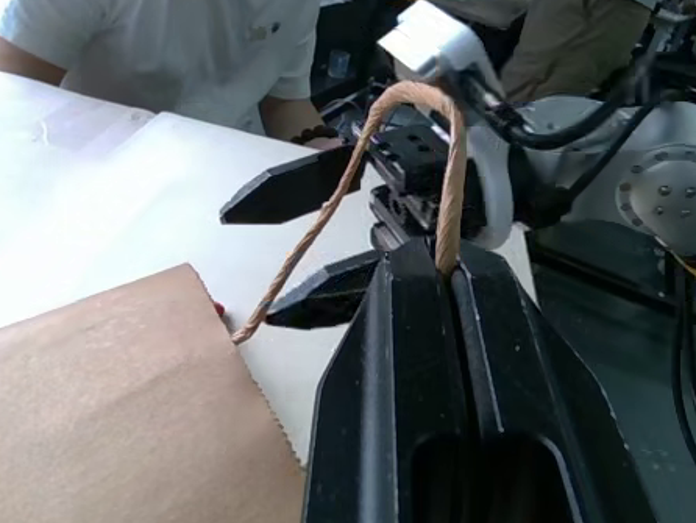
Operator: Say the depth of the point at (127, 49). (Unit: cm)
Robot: Close to 68.0 cm.
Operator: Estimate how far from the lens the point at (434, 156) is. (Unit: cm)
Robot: Around 23.9 cm.
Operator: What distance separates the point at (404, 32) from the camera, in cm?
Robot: The depth is 22.7 cm.
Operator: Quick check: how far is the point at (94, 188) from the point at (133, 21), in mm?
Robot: The distance is about 305 mm.
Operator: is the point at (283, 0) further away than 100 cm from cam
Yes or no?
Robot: No
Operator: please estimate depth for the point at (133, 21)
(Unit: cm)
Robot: It's roughly 66.9 cm from the lens.
